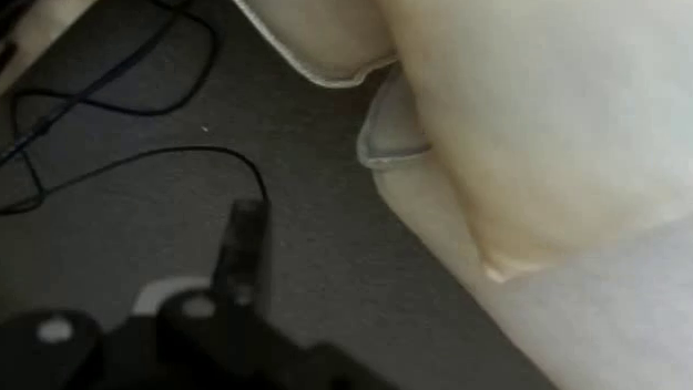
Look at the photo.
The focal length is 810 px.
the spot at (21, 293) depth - 1.4m
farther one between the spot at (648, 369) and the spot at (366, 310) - the spot at (366, 310)
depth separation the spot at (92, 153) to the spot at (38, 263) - 0.2m
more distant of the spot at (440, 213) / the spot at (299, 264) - the spot at (299, 264)
